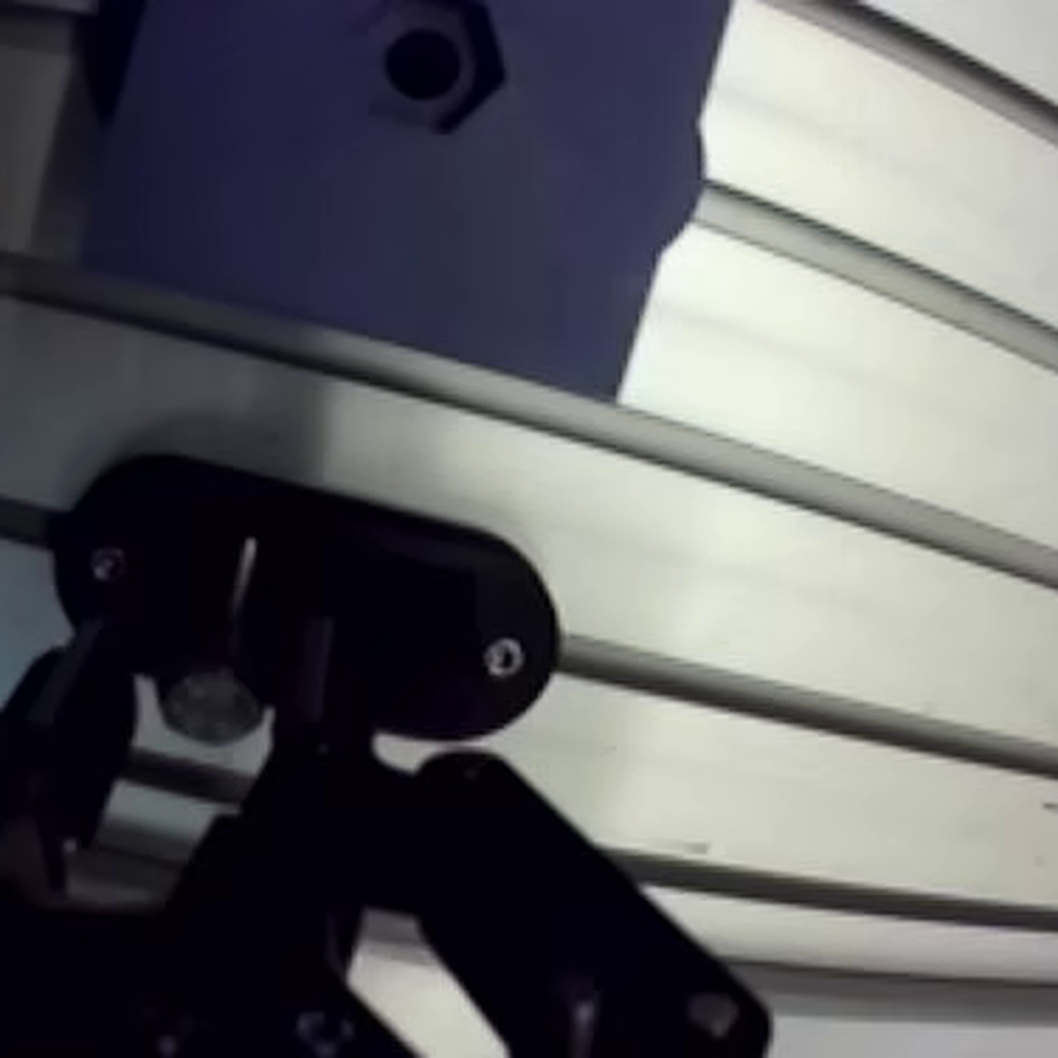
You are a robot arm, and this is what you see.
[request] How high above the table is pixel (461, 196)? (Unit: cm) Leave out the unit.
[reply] 7.0
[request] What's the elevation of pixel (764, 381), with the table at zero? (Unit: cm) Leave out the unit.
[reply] 0.0
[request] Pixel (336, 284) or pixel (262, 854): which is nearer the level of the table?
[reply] pixel (336, 284)
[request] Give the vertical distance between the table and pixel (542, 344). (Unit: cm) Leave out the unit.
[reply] 7.0
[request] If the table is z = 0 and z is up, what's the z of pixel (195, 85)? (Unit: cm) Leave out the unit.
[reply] 7.0
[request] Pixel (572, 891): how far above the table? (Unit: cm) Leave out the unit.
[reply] 12.1
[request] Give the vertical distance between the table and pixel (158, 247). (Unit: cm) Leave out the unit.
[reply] 7.0
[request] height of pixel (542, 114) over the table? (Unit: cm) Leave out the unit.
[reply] 7.0
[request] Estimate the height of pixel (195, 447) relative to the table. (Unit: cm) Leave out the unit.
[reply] 0.0
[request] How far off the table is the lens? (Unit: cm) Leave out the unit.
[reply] 21.1
